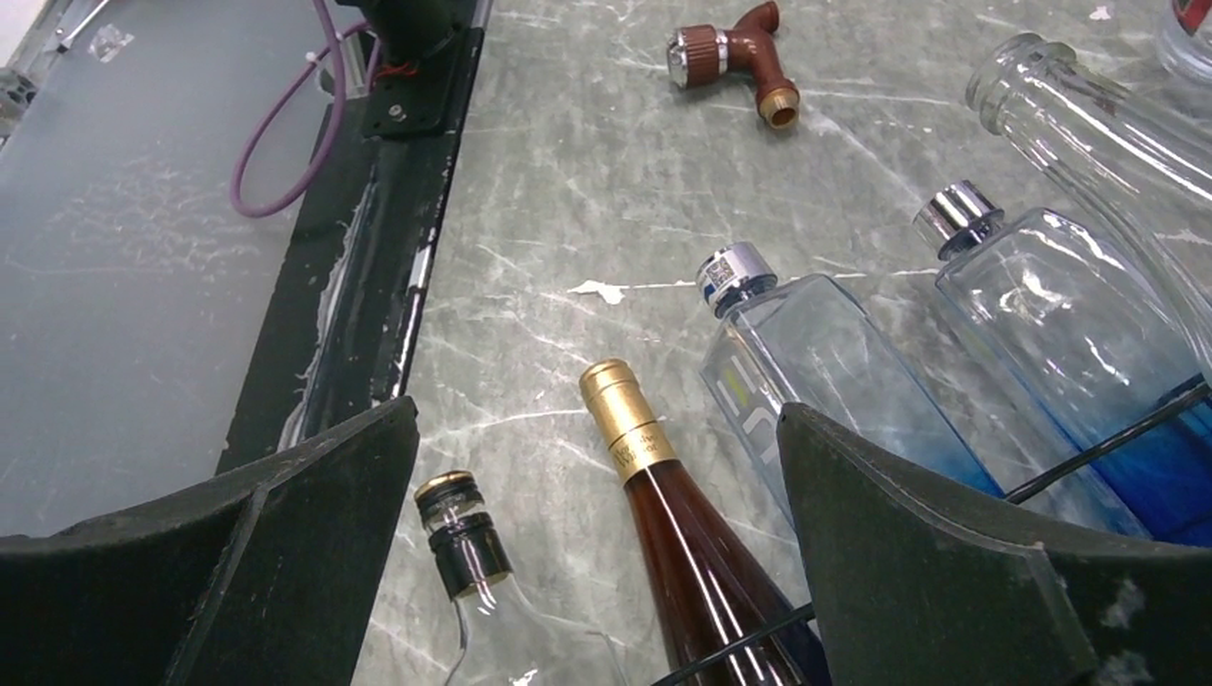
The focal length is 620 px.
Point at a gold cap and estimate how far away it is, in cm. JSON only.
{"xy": [612, 393], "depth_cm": 30.4}
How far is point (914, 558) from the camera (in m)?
0.08
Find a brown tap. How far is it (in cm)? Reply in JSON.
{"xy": [713, 50], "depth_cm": 41.1}
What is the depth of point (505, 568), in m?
0.27
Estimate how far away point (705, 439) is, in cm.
33.2
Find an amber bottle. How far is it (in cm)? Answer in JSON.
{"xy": [718, 596], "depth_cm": 24.9}
